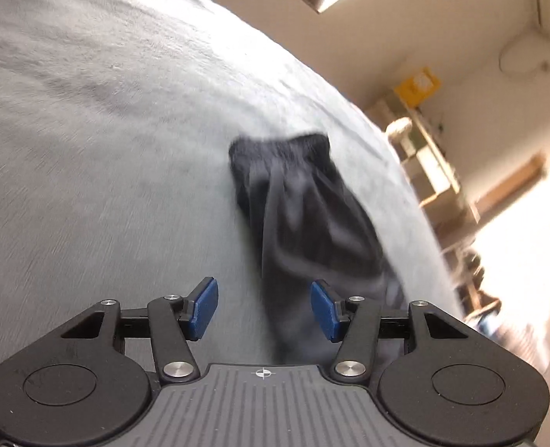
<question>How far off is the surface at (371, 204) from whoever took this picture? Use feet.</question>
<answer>Roughly 1.6 feet.</answer>
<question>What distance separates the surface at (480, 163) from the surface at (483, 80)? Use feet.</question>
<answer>That's roughly 2.1 feet.</answer>
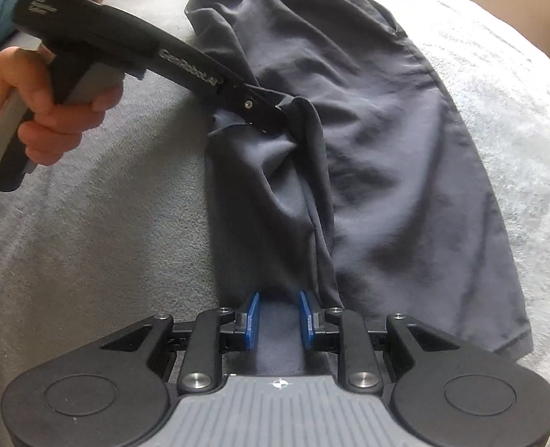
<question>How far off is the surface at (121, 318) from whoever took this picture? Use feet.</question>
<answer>Roughly 0.5 feet.</answer>
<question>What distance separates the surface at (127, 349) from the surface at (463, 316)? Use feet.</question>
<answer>That's roughly 0.6 feet.</answer>
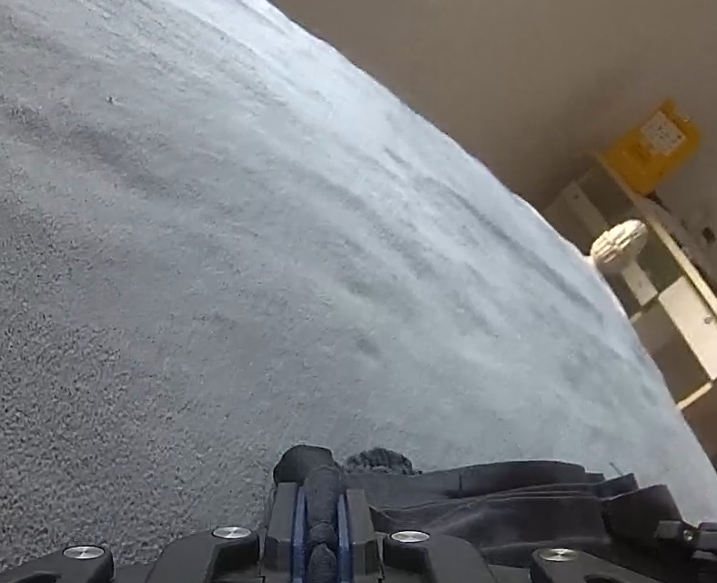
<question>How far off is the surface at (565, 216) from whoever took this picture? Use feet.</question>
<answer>Roughly 6.4 feet.</answer>
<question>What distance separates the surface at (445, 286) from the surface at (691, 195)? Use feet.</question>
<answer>That's roughly 6.5 feet.</answer>
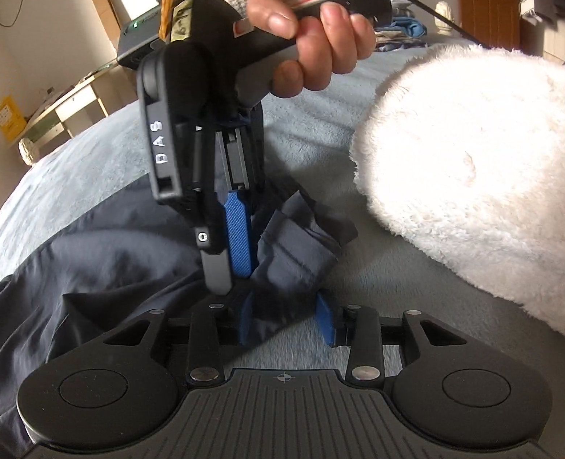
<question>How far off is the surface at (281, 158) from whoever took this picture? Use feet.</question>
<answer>Roughly 0.8 feet.</answer>
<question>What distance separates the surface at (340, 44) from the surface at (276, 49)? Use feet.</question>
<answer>That's roughly 0.1 feet.</answer>
